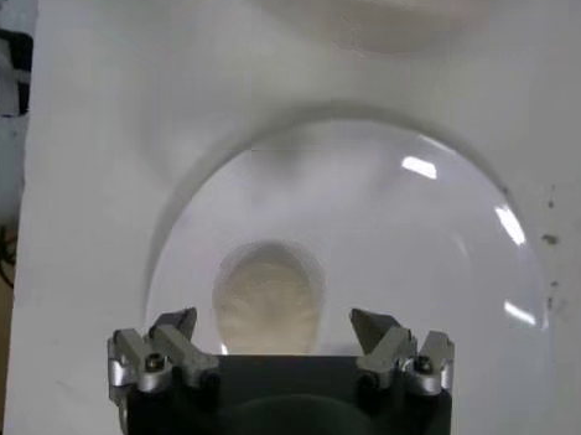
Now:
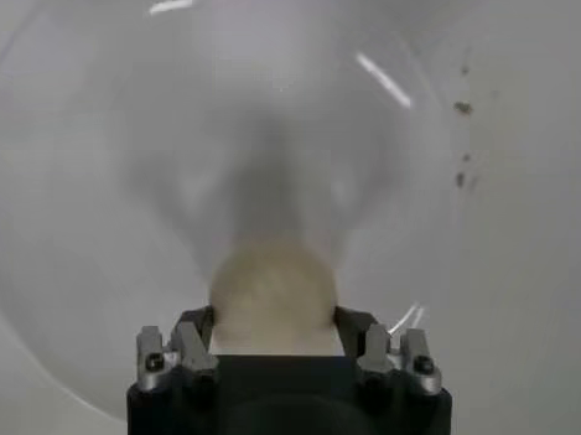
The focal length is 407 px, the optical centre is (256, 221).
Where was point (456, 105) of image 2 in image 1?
[544, 237]
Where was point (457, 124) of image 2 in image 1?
[545, 253]
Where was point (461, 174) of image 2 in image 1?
[550, 297]
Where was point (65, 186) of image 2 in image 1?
[214, 316]
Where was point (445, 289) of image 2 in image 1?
[537, 404]
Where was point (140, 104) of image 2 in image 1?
[274, 246]
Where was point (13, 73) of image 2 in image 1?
[180, 229]
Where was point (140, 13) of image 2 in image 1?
[278, 174]
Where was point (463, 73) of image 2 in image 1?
[550, 206]
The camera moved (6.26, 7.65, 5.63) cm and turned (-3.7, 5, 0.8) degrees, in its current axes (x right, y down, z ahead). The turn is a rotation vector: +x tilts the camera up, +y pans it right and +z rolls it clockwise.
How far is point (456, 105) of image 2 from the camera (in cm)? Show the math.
Match in image 1: (544, 237)
Lens distortion: small
Corrected for the turn = (544, 237) rotated by (3.7, -5, -0.8) degrees = (494, 207)
Disparity in y = 207 - 105 = 102 px
Pixels from centre = 207 - 221 = -14 px
Depth = (focal length * move down - pixels from centre * move ahead) / disparity = (407 * 7.65 - (-14) * 5.63) / 102 = (3113.55 - (-78.82)) / 102 = 3192.37 / 102 = 31.3 cm
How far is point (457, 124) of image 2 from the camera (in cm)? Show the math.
Match in image 1: (545, 253)
Lens distortion: small
Corrected for the turn = (545, 253) rotated by (3.7, -5, -0.8) degrees = (494, 222)
Disparity in y = 222 - 124 = 98 px
Pixels from centre = 222 - 221 = 1 px
Depth = (focal length * move down - pixels from centre * move ahead) / disparity = (407 * 7.65 - 1 * 5.63) / 98 = (3113.55 - 5.63) / 98 = 3107.92 / 98 = 31.7 cm
